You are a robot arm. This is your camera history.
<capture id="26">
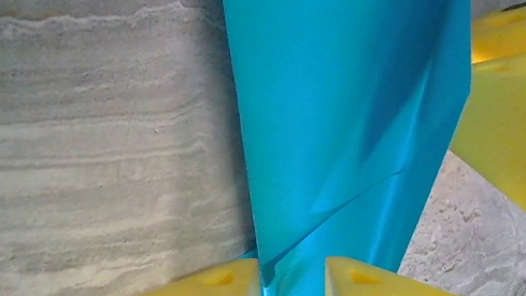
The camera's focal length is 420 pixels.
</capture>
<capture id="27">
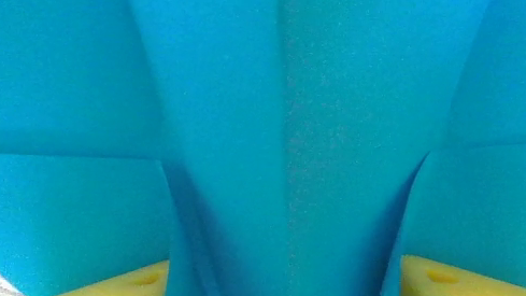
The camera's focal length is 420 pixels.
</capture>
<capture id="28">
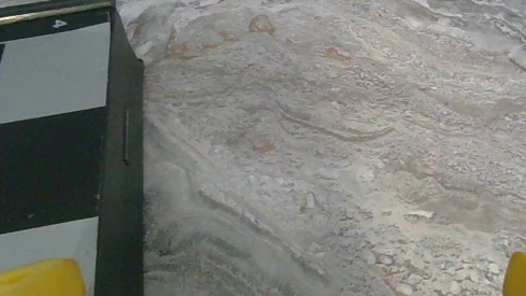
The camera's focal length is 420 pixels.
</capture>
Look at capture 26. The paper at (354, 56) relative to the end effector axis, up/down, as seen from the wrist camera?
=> For the arm to point straight at the paper at (354, 56), its up/down shift in the gripper's own frame is 1.6 in up.
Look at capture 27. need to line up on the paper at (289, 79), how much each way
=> To aim the arm at the paper at (289, 79), jog it 0.0 in to the left and 2.0 in up.
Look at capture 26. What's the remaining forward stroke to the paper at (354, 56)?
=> The gripper's remaining advance to be level with the paper at (354, 56) is 1.2 in.
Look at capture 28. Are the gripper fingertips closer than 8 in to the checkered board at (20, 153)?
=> Yes.
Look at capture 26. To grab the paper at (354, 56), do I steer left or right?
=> Relative to the gripper, the paper at (354, 56) is on the right.
